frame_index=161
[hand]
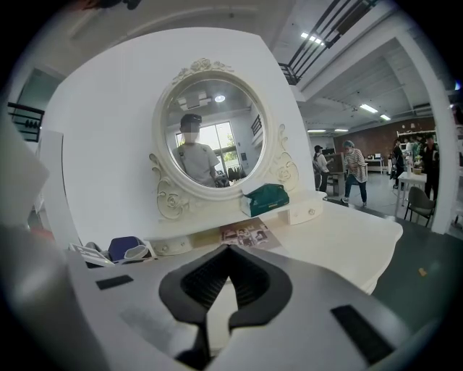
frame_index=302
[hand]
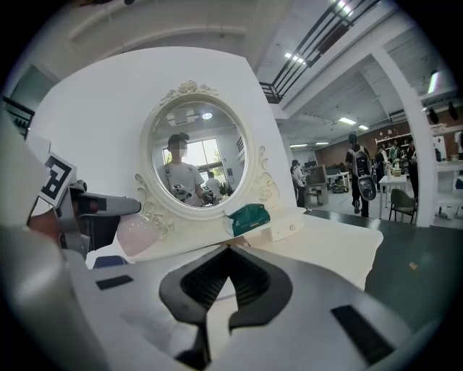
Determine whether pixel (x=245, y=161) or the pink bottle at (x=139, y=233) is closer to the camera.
The pink bottle at (x=139, y=233).
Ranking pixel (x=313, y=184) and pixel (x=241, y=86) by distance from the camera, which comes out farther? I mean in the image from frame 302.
Pixel (x=313, y=184).
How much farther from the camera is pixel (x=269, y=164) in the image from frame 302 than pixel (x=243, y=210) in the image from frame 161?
0.126 metres.
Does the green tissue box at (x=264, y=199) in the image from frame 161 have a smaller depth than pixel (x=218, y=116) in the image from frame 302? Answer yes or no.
Yes.
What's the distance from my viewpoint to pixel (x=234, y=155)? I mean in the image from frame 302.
0.511 metres.
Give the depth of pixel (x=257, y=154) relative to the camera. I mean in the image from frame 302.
0.488 metres.
